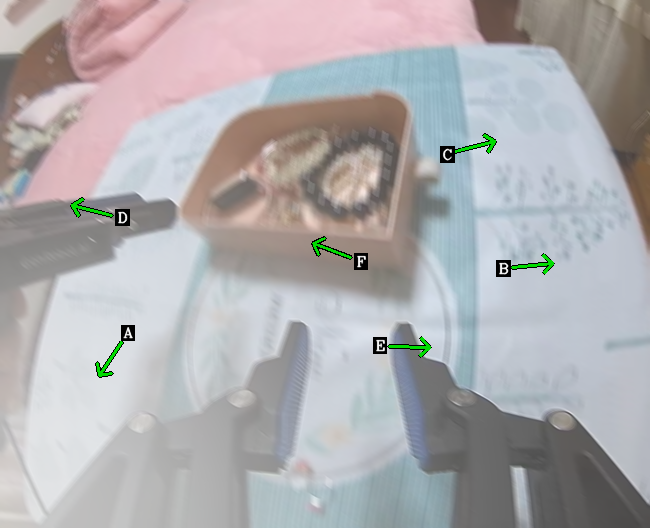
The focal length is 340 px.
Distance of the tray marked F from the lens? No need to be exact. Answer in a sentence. From where the picture was taken, the tray marked F is about 0.22 m away.
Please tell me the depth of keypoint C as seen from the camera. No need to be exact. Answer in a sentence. In this image, the depth of keypoint C is roughly 0.24 m.
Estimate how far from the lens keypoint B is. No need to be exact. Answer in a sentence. The image puts keypoint B at a depth of 0.19 m.
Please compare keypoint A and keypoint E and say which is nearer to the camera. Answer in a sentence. Of the two, keypoint A and keypoint E, the one nearest the camera is keypoint E.
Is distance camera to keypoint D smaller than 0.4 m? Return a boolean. true
